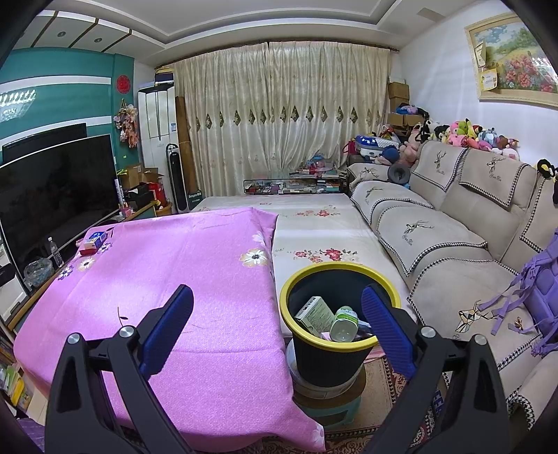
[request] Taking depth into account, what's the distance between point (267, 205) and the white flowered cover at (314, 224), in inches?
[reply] 25.7 in
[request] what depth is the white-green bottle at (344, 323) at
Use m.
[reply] 0.354 m
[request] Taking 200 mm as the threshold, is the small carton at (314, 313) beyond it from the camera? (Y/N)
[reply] Y
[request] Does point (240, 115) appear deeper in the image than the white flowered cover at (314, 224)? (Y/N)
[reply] Y
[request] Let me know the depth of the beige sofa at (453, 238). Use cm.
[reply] 83.4 cm
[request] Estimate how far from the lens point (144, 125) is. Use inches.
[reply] 81.5 in
